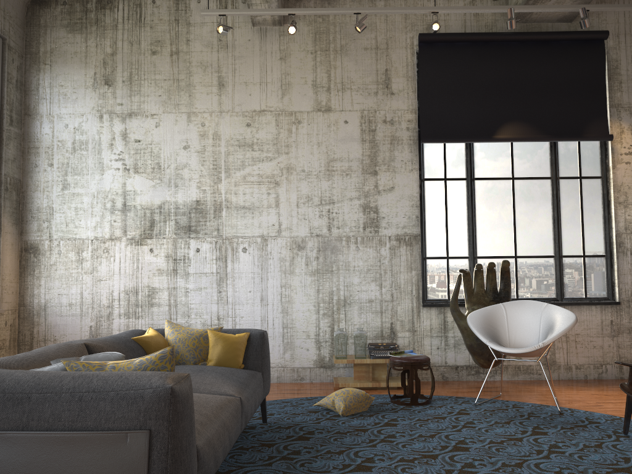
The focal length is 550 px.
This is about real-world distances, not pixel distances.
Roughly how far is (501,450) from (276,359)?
3560mm

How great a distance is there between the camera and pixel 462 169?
7.22 m

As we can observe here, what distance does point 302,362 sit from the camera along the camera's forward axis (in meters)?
6.95

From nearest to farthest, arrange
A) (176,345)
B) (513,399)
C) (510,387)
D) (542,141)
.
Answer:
(176,345)
(513,399)
(510,387)
(542,141)

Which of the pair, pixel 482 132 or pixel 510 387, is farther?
pixel 482 132

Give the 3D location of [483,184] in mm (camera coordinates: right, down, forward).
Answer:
(2209, -928, 7210)

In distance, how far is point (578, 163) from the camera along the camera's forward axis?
7224mm

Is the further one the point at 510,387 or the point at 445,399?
the point at 510,387

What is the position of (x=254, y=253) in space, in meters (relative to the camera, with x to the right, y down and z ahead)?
(-0.79, -0.01, 7.05)

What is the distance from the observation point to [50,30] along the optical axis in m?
7.26

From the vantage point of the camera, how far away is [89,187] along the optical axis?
7116 mm

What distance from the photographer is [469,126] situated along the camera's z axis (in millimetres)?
7130

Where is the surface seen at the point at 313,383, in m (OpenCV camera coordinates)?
(-0.03, 1.61, 6.85)

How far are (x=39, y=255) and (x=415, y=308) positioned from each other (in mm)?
4886

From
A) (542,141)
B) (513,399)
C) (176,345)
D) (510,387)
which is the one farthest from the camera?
(542,141)

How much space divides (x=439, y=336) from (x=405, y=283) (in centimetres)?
80

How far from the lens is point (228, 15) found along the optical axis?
6211 mm

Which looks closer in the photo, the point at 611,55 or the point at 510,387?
the point at 510,387

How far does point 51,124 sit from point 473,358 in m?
6.16

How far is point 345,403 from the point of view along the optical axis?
5025 millimetres

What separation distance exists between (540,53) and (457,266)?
300 centimetres

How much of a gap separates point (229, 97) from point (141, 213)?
1.89 metres

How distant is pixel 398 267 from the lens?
277 inches
